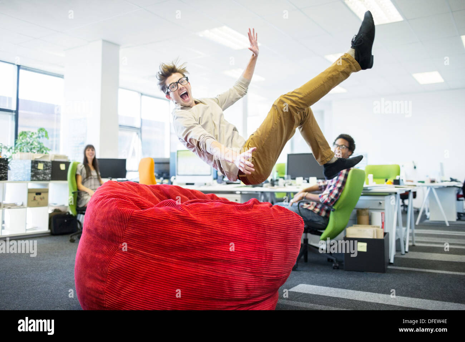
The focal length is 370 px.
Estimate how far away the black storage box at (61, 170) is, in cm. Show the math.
Edges: (60, 161), (60, 180)
Real size ≈ 32.6 cm
Size in pixels = 180 − 161 = 19 px
Distance = focal length × real size / size in pixels = 370 × 32.6 / 19 = 634.8 cm
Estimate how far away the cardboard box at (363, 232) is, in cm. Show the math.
Edges: (345, 231), (376, 232)
Real size ≈ 28.9 cm
Size in pixels = √((376 − 345)² + (232 − 231)²) = 31 px
Distance = focal length × real size / size in pixels = 370 × 28.9 / 31 = 344.9 cm
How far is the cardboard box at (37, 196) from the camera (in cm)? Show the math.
Edges: (27, 197), (48, 197)
Real size ≈ 32.8 cm
Size in pixels = 48 − 27 = 21 px
Distance = focal length × real size / size in pixels = 370 × 32.8 / 21 = 577.9 cm
